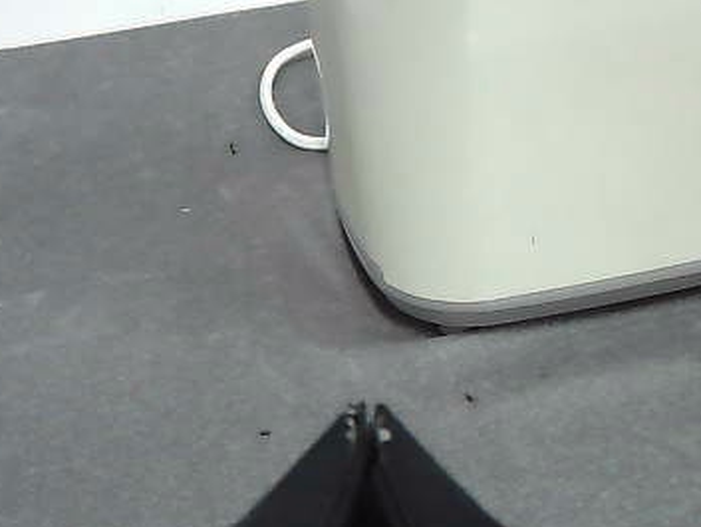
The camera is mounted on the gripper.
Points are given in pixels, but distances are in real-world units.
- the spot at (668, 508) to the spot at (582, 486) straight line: 1.0 inches.
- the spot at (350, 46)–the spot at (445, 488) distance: 8.6 inches.
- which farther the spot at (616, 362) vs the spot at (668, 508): The spot at (616, 362).
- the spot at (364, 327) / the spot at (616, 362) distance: 3.9 inches.
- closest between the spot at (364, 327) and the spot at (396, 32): The spot at (396, 32).
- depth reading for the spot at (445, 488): 4.0 inches.
